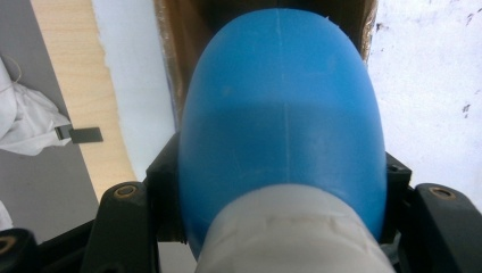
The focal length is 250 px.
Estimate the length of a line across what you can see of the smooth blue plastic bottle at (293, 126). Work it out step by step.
Physical span ≈ 6.3 cm
Edges: (180, 137), (379, 119)
Apparent span = √((379 - 180)² + (137 - 119)²) = 200 px
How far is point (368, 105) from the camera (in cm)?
7.5
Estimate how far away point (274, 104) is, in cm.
6.8
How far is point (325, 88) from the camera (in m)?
0.071
